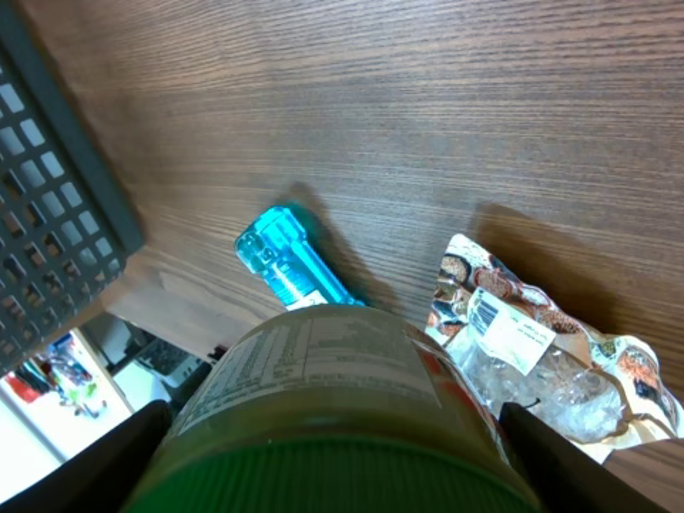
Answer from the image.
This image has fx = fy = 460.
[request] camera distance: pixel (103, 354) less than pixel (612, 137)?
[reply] No
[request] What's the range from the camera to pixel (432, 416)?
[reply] 2.5 inches
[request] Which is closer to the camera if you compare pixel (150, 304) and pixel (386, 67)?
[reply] Pixel (386, 67)
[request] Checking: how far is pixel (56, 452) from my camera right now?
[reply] 96.2 inches
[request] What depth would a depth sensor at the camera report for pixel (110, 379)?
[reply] 83.8 inches
